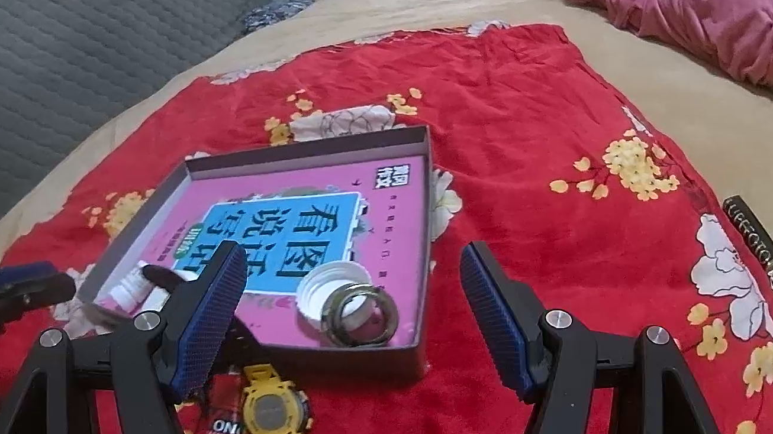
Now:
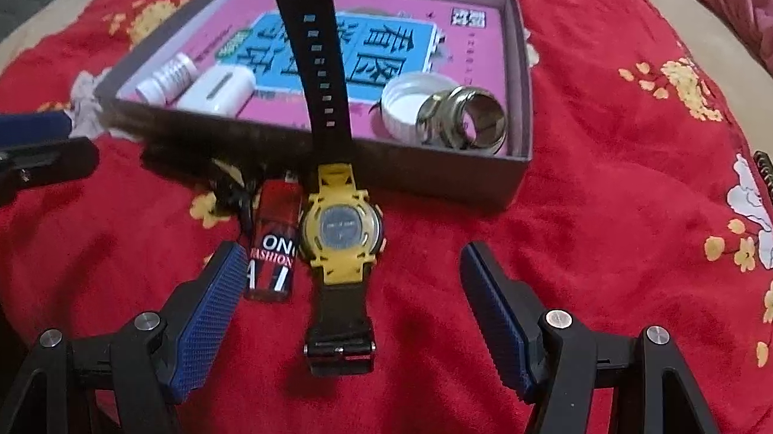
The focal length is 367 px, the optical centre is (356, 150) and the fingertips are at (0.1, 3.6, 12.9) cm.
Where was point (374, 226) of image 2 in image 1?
[298, 409]
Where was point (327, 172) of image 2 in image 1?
[253, 370]
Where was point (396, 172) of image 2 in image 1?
[310, 365]
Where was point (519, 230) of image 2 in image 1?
[430, 398]
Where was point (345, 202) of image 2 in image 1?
[273, 392]
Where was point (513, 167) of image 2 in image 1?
[404, 353]
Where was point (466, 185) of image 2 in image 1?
[372, 369]
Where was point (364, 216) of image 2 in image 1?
[288, 402]
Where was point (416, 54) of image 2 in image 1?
[339, 234]
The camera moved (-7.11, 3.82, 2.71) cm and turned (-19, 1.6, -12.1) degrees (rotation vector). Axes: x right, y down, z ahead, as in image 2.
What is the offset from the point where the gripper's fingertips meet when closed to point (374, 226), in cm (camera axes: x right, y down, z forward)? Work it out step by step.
Match in image 1: (298, 409)
Lens distortion: too large to triangulate
Depth ≈ 17.6 cm
Right of the camera = (x - centre x) · depth / focal length = (374 - 356) · 17.6 / 367 = 0.9 cm
Down from the camera = (y - centre y) · depth / focal length = (226 - 150) · 17.6 / 367 = 3.6 cm
Offset = (right, down, depth) - fingertips = (0.9, 3.6, 17.6) - (0.1, 3.6, 12.9) = (0.8, 0.0, 4.7) cm
Between the fingers? no
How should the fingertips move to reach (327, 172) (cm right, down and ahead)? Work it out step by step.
Match in image 1: (253, 370)
Lens distortion: too large to triangulate
Depth ≈ 18.2 cm
Right of the camera = (x - centre x) · depth / focal length = (327 - 356) · 18.2 / 367 = -1.4 cm
Down from the camera = (y - centre y) · depth / focal length = (172 - 150) · 18.2 / 367 = 1.1 cm
Offset = (right, down, depth) - fingertips = (-1.4, 1.1, 18.2) - (0.1, 3.6, 12.9) = (-1.5, -2.5, 5.3) cm
Between the fingers? no
